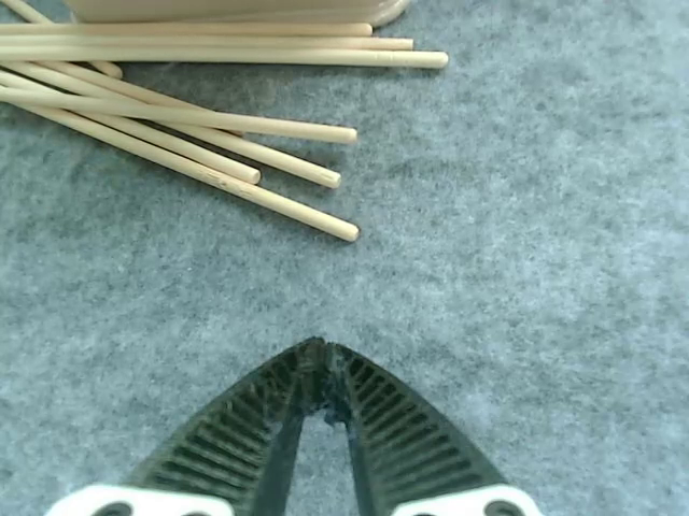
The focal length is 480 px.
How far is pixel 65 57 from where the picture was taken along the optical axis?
189 millimetres

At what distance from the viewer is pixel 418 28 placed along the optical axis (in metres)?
0.185

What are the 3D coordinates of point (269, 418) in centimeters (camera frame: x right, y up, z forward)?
(-1.7, -3.2, 9.6)

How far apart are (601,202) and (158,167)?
15.4 centimetres

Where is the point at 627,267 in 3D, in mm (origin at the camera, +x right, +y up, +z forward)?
(82, -3, 148)

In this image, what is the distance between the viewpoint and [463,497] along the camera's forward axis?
77 mm

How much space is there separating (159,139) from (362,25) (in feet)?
0.285

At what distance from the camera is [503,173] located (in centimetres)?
16.3

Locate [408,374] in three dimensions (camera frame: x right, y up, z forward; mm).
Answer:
(16, -35, 146)

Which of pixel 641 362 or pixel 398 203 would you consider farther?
pixel 398 203

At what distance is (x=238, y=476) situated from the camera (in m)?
0.083

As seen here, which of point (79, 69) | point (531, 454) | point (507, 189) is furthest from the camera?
point (79, 69)

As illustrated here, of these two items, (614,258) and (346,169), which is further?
(346,169)

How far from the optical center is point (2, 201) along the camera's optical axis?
0.184 metres

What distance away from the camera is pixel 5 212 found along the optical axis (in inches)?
7.18

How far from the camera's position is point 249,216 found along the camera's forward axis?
0.170 meters

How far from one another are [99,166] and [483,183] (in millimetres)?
141

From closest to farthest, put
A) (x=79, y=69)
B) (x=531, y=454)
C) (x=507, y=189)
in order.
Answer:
1. (x=531, y=454)
2. (x=507, y=189)
3. (x=79, y=69)

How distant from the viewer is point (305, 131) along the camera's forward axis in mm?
169

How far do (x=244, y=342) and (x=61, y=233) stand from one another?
0.082 meters

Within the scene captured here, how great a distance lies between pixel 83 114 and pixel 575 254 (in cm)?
18.4
